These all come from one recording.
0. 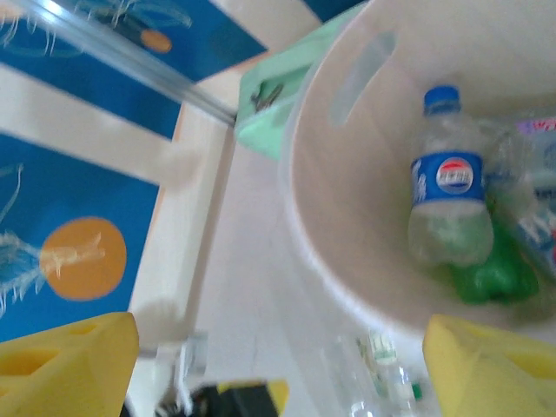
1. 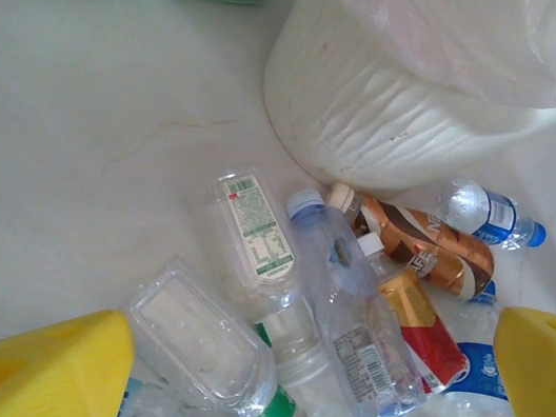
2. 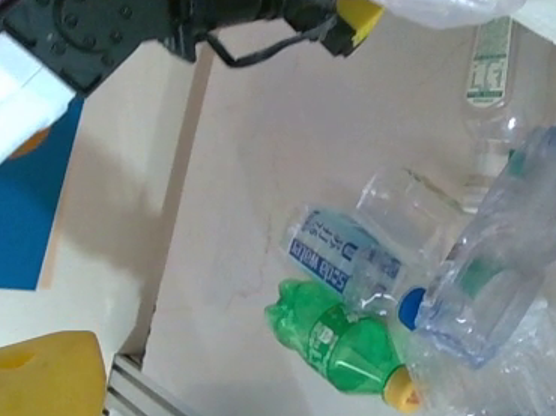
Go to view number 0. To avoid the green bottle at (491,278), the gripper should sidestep left.
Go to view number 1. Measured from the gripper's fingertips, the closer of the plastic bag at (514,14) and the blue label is the plastic bag.
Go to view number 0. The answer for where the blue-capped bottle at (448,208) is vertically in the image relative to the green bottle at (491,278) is up.
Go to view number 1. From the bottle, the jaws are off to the left as seen in the photo.
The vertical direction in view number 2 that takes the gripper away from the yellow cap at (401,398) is up.
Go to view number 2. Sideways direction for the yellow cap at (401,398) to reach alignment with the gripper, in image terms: left.
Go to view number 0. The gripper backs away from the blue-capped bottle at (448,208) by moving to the left.
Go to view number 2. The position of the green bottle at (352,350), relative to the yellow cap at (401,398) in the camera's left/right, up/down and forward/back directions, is 1.4 inches to the left, 1.0 inches up and 1.1 inches forward.
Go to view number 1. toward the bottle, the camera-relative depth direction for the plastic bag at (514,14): farther
